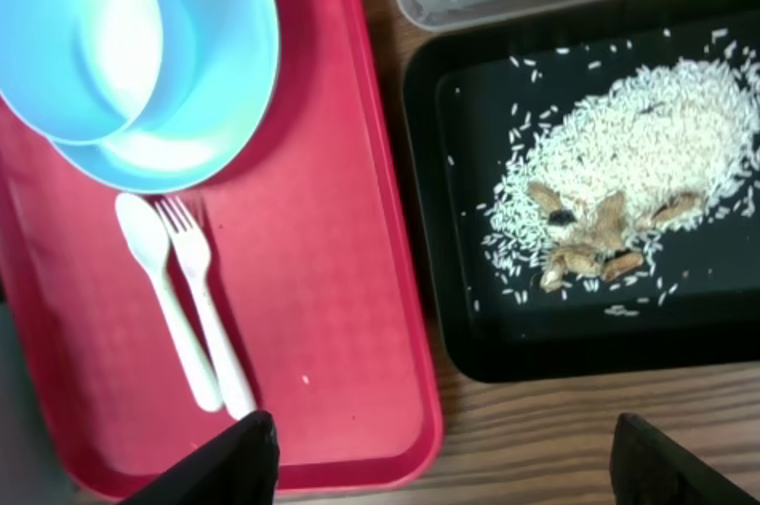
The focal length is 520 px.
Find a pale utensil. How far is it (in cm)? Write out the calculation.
Position in the image: (144, 230)
Edges: (128, 194), (220, 407)
Apparent span = √((220 − 128)² + (407 − 194)²) = 232 px
Real span ≈ 15.7 cm
Distance = focal length × real span / apparent span = 520 × 15.7 / 232 = 35.2 cm
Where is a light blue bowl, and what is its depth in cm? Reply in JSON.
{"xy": [69, 13], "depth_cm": 32.3}
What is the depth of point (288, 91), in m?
0.317
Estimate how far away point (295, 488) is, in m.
0.356
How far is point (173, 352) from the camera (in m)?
0.365
